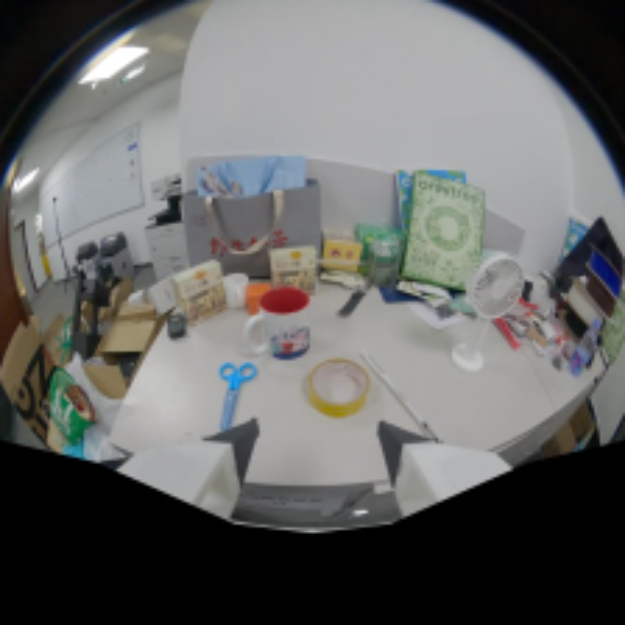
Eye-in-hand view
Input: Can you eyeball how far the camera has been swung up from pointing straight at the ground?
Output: 55°
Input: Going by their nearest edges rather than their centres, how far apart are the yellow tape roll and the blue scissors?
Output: 9.0 cm
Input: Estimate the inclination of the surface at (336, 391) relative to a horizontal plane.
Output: 0°
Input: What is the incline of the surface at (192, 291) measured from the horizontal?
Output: 89°
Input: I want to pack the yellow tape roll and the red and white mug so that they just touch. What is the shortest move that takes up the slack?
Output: 4.5 cm
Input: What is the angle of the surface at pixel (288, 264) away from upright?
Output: 0°
